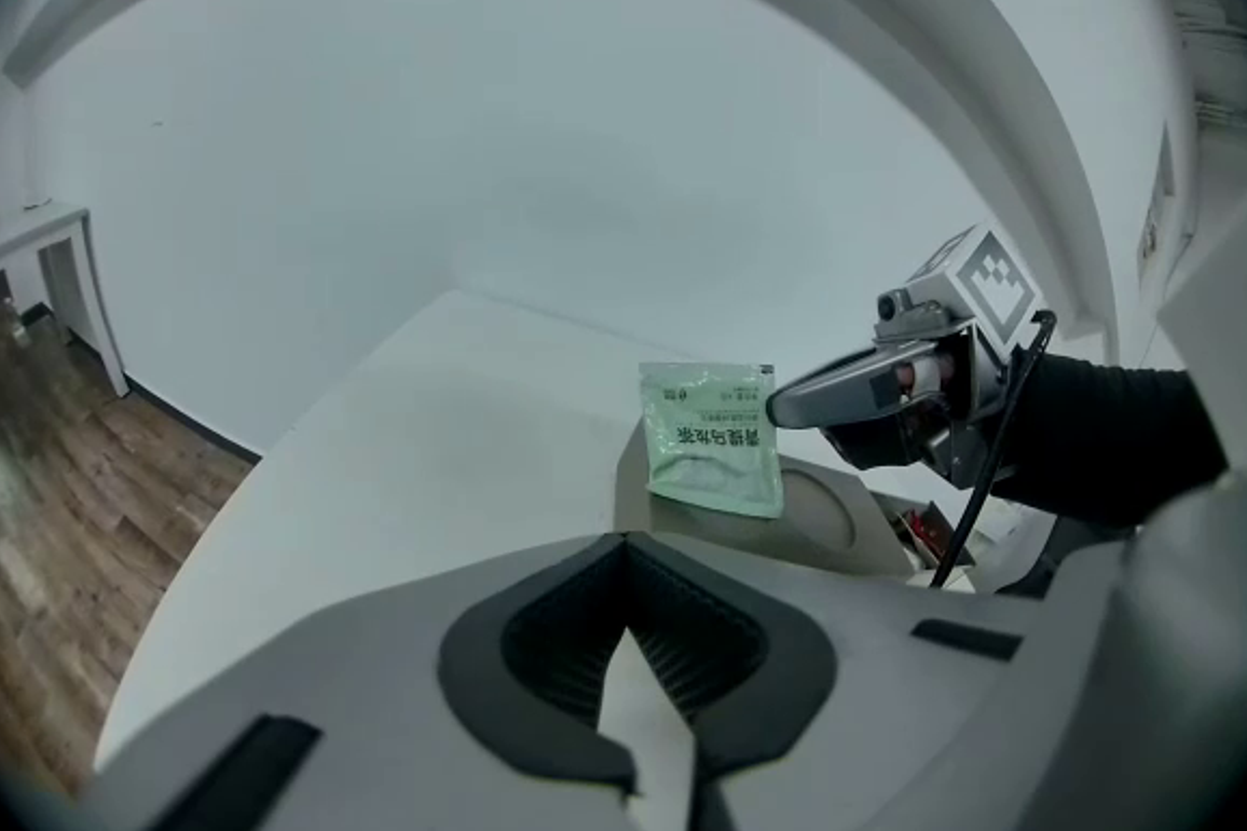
Weighing the box at (x=846, y=519) against the packet at (x=715, y=439) for camera distance, the nearer is the packet.
For the packet at (x=715, y=439), the width is 3.1 in.
